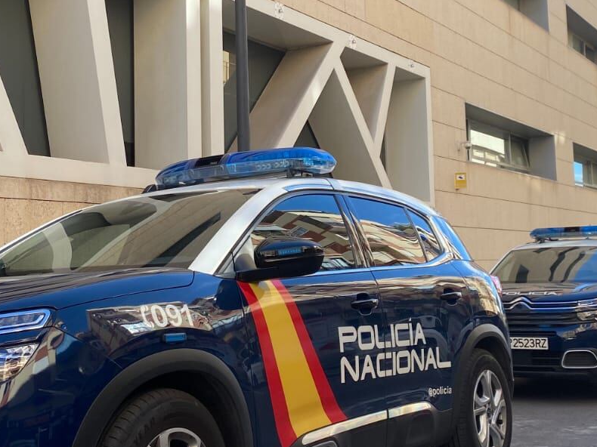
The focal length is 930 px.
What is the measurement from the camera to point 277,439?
4.08 meters

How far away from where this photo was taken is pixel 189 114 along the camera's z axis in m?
12.7

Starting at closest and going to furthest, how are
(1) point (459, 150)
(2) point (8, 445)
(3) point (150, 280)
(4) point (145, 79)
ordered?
(2) point (8, 445) → (3) point (150, 280) → (4) point (145, 79) → (1) point (459, 150)

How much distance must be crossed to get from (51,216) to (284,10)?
6.24 metres

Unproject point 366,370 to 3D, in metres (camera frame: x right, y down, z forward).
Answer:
(0.33, 0.73, 4.70)

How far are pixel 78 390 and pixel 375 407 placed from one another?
1.97 meters

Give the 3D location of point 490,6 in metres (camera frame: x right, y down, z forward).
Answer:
(5.01, -5.67, 24.34)

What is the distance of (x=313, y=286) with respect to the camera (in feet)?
14.7

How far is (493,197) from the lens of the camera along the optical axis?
23459 millimetres

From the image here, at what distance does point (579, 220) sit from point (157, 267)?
28574 mm

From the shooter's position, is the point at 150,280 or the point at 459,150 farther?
the point at 459,150

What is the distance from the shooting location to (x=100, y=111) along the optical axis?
11247mm

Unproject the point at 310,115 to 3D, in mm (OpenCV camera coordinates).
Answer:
(232, -2055, 17596)

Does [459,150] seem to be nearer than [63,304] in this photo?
No

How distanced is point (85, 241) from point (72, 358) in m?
1.45

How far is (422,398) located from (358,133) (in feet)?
40.9

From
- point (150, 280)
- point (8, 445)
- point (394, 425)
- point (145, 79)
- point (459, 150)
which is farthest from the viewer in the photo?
point (459, 150)

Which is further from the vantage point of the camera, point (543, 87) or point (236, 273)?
point (543, 87)

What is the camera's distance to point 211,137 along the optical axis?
43.9 ft

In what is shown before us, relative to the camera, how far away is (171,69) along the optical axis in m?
12.9

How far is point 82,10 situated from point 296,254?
8026 millimetres

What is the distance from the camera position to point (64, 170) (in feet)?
35.1

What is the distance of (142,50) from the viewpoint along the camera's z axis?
13135 millimetres
